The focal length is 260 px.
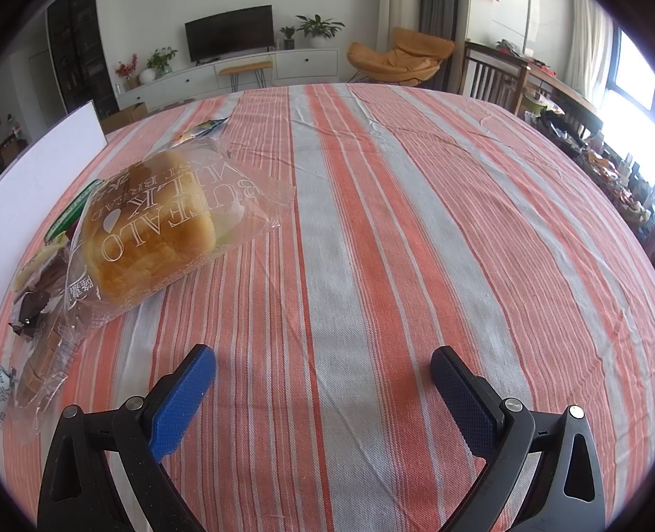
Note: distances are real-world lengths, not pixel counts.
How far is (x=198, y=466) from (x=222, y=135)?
0.31 metres

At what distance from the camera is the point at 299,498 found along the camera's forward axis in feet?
0.24

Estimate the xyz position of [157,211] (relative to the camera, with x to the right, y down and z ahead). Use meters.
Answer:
(-0.071, -0.024, 0.092)

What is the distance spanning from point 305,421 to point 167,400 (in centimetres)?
5.5

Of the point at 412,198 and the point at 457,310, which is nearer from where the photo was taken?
the point at 457,310

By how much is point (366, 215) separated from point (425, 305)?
0.237ft

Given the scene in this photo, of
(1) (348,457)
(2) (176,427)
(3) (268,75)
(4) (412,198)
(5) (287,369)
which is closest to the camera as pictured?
(2) (176,427)

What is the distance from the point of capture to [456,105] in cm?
37.5

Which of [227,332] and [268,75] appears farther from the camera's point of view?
[268,75]

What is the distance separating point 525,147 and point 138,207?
46.1 centimetres

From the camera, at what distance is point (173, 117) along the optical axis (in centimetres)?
34.0

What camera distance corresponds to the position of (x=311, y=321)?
12.3cm

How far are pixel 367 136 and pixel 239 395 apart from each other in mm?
256

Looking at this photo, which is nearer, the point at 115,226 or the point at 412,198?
the point at 115,226

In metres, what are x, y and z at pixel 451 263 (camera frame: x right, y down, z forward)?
(0.075, -0.002, 0.146)

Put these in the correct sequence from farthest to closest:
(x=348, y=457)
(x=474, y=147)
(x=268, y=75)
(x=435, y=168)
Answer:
(x=268, y=75), (x=474, y=147), (x=435, y=168), (x=348, y=457)

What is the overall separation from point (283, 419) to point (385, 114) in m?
0.34

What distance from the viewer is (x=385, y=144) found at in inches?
9.33

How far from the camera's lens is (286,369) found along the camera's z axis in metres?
0.11

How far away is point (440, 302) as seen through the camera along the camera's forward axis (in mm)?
129

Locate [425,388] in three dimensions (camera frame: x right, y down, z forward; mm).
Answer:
(44, 54, 102)

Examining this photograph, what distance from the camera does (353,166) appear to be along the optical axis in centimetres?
20.8

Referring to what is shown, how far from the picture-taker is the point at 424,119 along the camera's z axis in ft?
0.97
